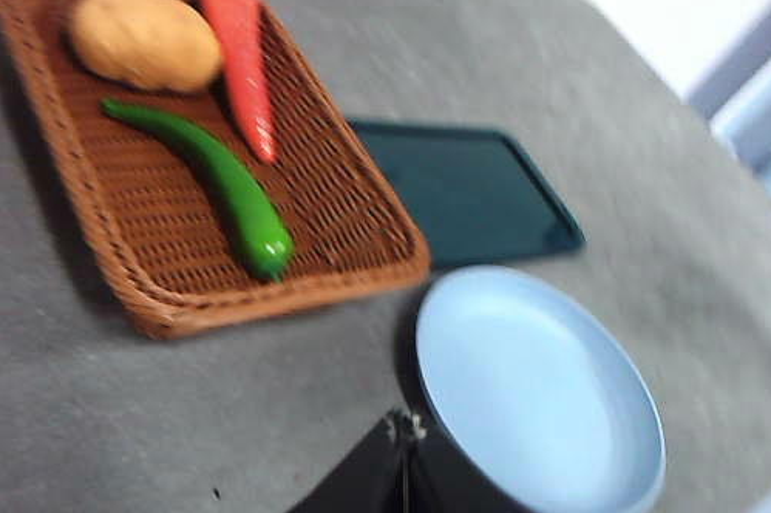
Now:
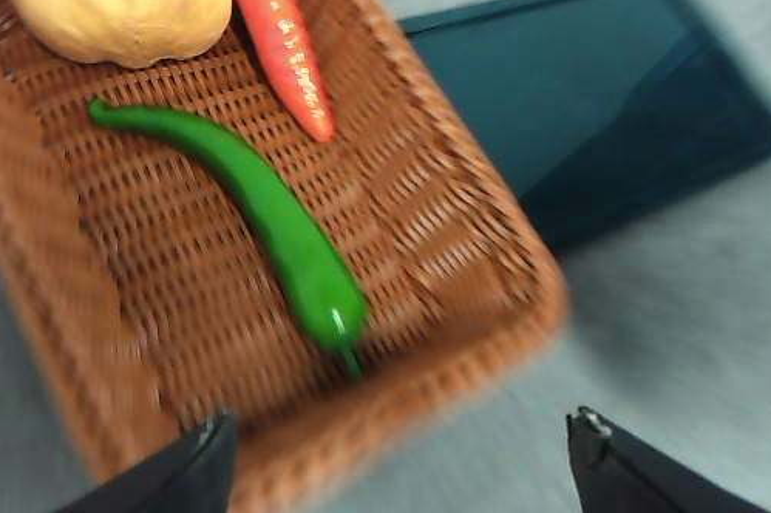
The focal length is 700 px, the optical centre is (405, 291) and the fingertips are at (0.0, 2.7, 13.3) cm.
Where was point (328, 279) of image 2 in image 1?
[268, 225]
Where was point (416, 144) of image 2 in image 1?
[333, 164]
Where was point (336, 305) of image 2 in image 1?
[270, 242]
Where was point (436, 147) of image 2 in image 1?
[348, 165]
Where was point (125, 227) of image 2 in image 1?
[117, 178]
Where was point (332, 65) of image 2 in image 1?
[278, 116]
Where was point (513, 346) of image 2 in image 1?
[394, 275]
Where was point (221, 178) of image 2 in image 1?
[195, 161]
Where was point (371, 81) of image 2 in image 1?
[306, 125]
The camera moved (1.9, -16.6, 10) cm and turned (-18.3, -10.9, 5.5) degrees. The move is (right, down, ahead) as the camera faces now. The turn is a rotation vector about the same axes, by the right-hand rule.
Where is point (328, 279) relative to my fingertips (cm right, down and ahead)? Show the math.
Same point in image 1: (268, 225)
Lens distortion: small
Without the rotation = (268, 225) rotated by (18.3, 10.9, -5.5) degrees = (381, -4)
Parallax in y = -4 - 279 = -283 px
Pixels from centre = -4 - 291 = -295 px
Depth = (focal length * move down - pixels from centre * move ahead) / parallax = (700 * (-16.6) - (-295) * 10) / (-283) = (-11620 - (-2950)) / (-283) = -8670 / (-283) = 30.6 cm
Right of the camera = (x - centre x) * depth / focal length = (328 - 405) * 30.6 / 700 = -3.4 cm
Down from the camera = (y - centre y) * depth / focal length = (279 - 291) * 30.6 / 700 = -0.5 cm
From the fingertips = (right, down, depth) - fingertips = (-3.4, -0.5, 30.6) - (0.0, 2.7, 13.3) = (-3.4, -3.2, 17.3) cm
Would the fingertips close on that exact spot? no
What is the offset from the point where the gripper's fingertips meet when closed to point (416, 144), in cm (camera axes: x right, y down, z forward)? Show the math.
Same point in image 1: (333, 164)
Lens distortion: small
Without the rotation = (333, 164) rotated by (18.3, 10.9, -5.5) degrees = (442, -88)
Parallax in y = -88 - 144 = -232 px
Pixels from centre = -88 - 291 = -379 px
Depth = (focal length * move down - pixels from centre * move ahead) / parallax = (700 * (-16.6) - (-379) * 10) / (-232) = (-11620 - (-3790)) / (-232) = -7830 / (-232) = 33.8 cm
Right of the camera = (x - centre x) * depth / focal length = (416 - 405) * 33.8 / 700 = 0.5 cm
Down from the camera = (y - centre y) * depth / focal length = (144 - 291) * 33.8 / 700 = -7.1 cm
From the fingertips = (right, down, depth) - fingertips = (0.5, -7.1, 33.8) - (0.0, 2.7, 13.3) = (0.5, -9.8, 20.5) cm
Would the fingertips close on that exact spot? no
